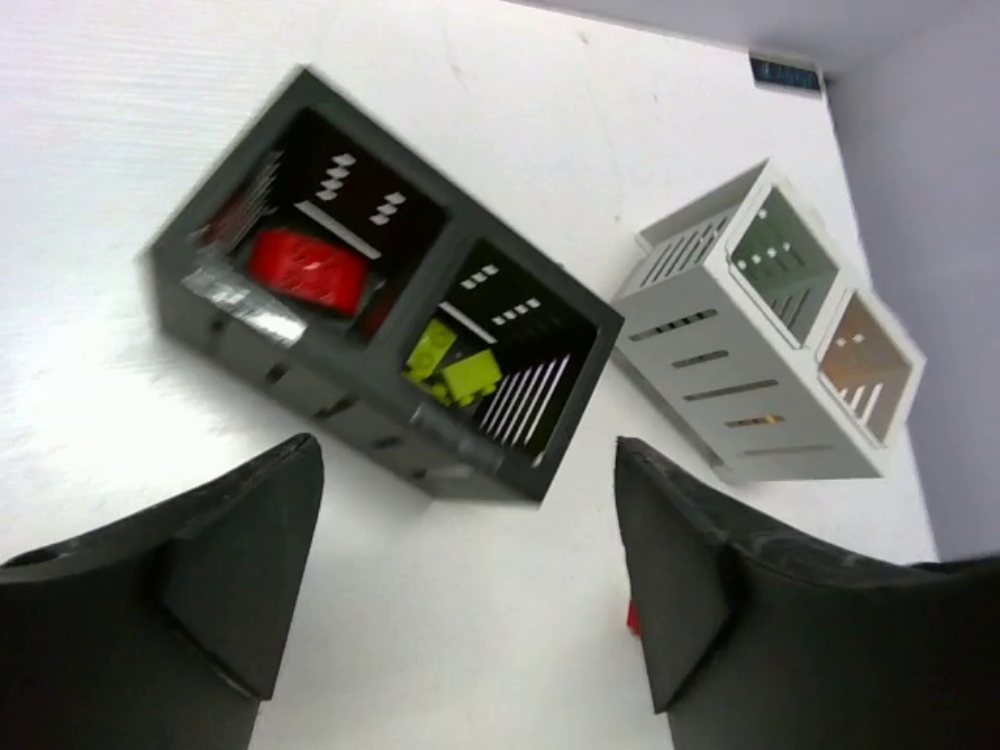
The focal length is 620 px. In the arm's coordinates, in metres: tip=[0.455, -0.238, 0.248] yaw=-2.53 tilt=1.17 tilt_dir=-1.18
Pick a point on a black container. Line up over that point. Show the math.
Black container: pixel (314, 167)
Going straight down, the gripper lands at: (290, 491)
Error right in the image: about -0.018 m (measured parallel to the ground, though from here the point appears right of the landing spot)
Error up in the image: about 0.146 m
Image right, in the arm's axes = (cos(yaw), sin(yaw)) = (cos(-2.53), sin(-2.53)) = (-0.819, -0.574)
Image up, in the arm's axes = (-sin(yaw), cos(yaw)) = (0.574, -0.819)
Move = error right * image right + error up * image up = -0.018 * (-0.819, -0.574) + 0.146 * (0.574, -0.819) = (0.099, -0.109) m
New position = tip + move = (0.455, -0.238) + (0.099, -0.109) = (0.554, -0.347) m
Distance to move = sqrt(0.099^2 + (-0.109)^2) = 0.147 m
Already lined up (within 0.02 m)? 0.147 >= 0.02, so no
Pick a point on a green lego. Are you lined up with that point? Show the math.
Green lego: pixel (471, 378)
Going straight down, the gripper lands at: (290, 491)
Error right in the image: about 0.082 m
Error up in the image: about 0.062 m
Image right, in the arm's axes = (cos(yaw), sin(yaw)) = (cos(-2.53), sin(-2.53)) = (-0.819, -0.574)
Image up, in the arm's axes = (-sin(yaw), cos(yaw)) = (0.574, -0.819)
Move = error right * image right + error up * image up = 0.082 * (-0.819, -0.574) + 0.062 * (0.574, -0.819) = (-0.032, -0.098) m
New position = tip + move = (0.455, -0.238) + (-0.032, -0.098) = (0.423, -0.336) m
Distance to move = sqrt((-0.032)^2 + (-0.098)^2) = 0.103 m
Lined up (within 0.02 m)? 0.103 >= 0.02, so no
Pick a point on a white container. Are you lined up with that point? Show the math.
White container: pixel (761, 336)
Going straight down, the gripper lands at: (290, 491)
Error right in the image: about 0.235 m
Error up in the image: about 0.090 m
Image right, in the arm's axes = (cos(yaw), sin(yaw)) = (cos(-2.53), sin(-2.53)) = (-0.819, -0.574)
Image up, in the arm's axes = (-sin(yaw), cos(yaw)) = (0.574, -0.819)
Move = error right * image right + error up * image up = 0.235 * (-0.819, -0.574) + 0.090 * (0.574, -0.819) = (-0.141, -0.209) m
New position = tip + move = (0.455, -0.238) + (-0.141, -0.209) = (0.314, -0.447) m
Distance to move = sqrt((-0.141)^2 + (-0.209)^2) = 0.252 m
Lined up (within 0.02 m)? 0.252 >= 0.02, so no
